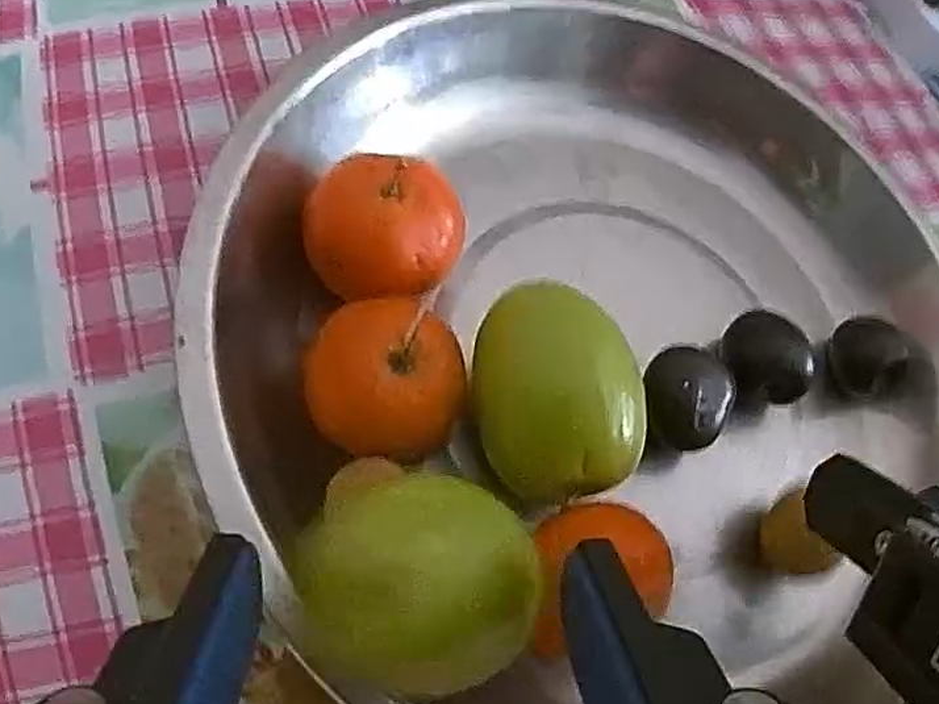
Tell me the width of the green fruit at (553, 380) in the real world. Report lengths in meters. about 0.038 meters
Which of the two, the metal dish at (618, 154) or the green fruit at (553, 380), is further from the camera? the metal dish
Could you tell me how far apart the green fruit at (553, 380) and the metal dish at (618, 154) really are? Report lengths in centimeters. about 11.2 centimeters
